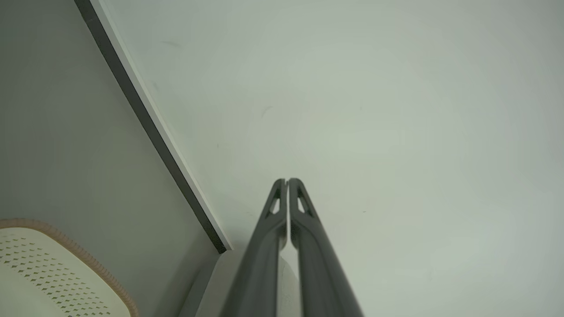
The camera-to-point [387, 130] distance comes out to 54.6 centimeters.
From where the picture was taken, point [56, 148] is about 39.5 centimeters away.
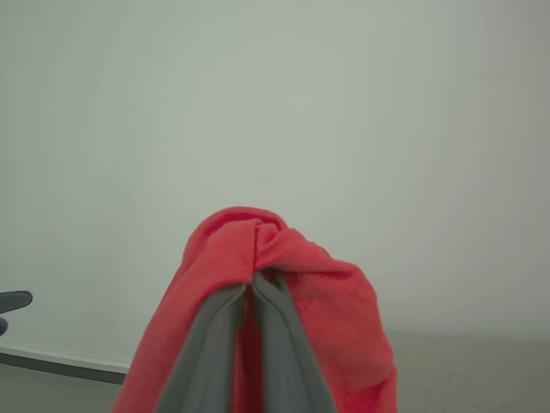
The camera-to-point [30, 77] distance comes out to 55.4 centimeters.
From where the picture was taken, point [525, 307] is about 68.4 centimeters away.
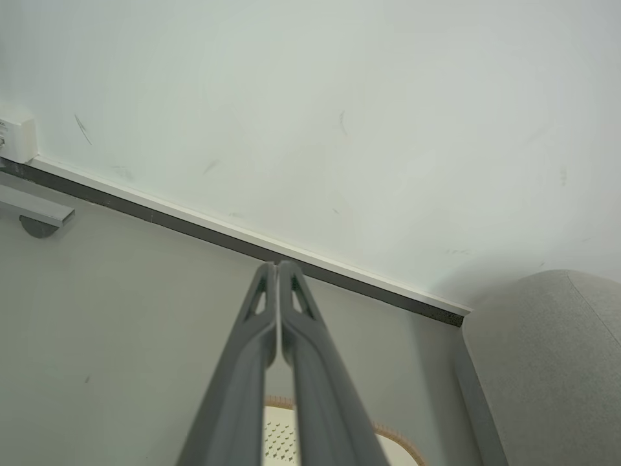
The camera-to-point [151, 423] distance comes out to 42.0 centimeters.
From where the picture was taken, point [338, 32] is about 46.5 centimeters away.
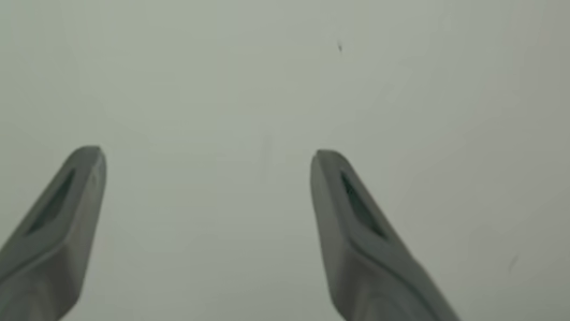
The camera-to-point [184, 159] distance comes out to 59.7 centimeters.
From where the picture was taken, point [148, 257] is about 63.5 centimeters away.
